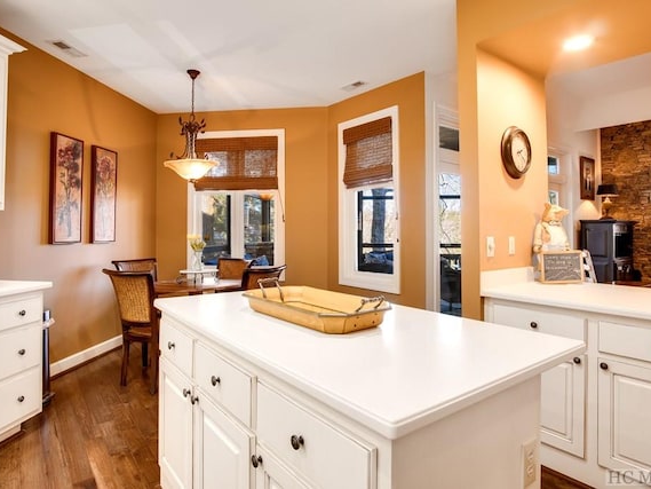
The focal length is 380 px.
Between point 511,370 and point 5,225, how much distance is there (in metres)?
3.47

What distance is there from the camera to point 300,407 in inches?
33.8

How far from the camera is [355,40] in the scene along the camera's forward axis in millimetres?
3049

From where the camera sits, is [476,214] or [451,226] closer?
[476,214]

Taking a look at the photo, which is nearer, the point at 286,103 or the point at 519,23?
the point at 519,23

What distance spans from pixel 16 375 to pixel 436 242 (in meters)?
3.24

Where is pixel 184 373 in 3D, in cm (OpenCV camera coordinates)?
(-54, 50, 147)

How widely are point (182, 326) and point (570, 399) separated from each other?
1864mm

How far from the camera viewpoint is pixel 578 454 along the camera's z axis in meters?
1.89

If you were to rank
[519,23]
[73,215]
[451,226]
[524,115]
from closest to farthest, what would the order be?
1. [519,23]
2. [524,115]
3. [73,215]
4. [451,226]

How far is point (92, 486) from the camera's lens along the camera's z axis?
1.86 metres

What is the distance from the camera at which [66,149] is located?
336 cm

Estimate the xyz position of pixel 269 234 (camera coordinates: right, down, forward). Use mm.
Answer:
(-697, -127, 4728)

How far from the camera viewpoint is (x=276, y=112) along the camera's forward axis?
456cm

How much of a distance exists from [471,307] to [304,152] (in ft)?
9.38

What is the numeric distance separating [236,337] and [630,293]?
2.14 m

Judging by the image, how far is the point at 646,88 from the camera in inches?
163

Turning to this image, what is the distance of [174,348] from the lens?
1566 mm

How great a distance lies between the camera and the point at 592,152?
6.53 meters

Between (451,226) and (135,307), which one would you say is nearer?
(135,307)

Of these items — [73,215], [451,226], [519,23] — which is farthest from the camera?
[451,226]

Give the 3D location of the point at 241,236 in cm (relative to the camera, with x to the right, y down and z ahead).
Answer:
(-105, -10, 477)

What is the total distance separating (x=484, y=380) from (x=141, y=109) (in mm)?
4741
